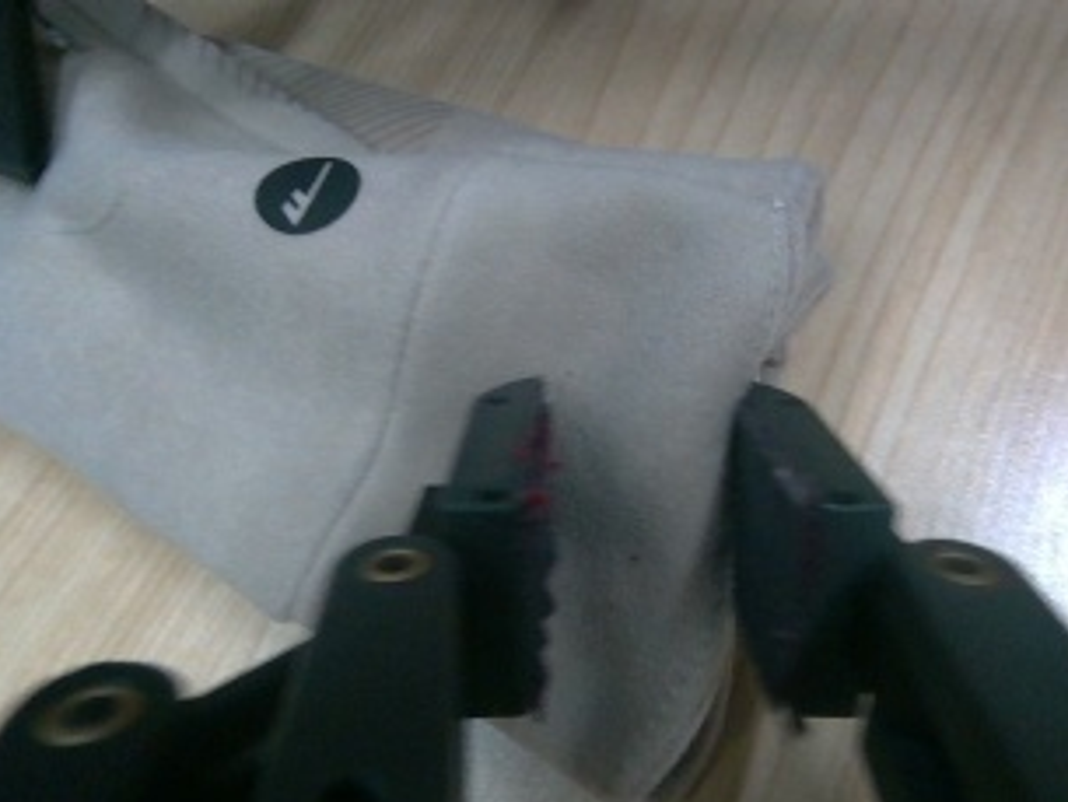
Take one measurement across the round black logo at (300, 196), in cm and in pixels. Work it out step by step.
Real span: about 1.6 cm
Edge pixels: (257, 196), (355, 196)
Span in pixels = 355 - 257 = 98 px
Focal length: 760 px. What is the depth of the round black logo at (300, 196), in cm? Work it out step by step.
Depth = focal length * real span / span in pixels = 760 * 1.6 / 98 = 12.4 cm
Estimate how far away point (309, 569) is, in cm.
10.9
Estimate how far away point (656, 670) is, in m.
0.092
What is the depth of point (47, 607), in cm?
13.4
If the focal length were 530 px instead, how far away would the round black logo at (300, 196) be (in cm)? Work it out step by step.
Depth = focal length * real span / span in pixels = 530 * 1.6 / 98 = 8.7 cm
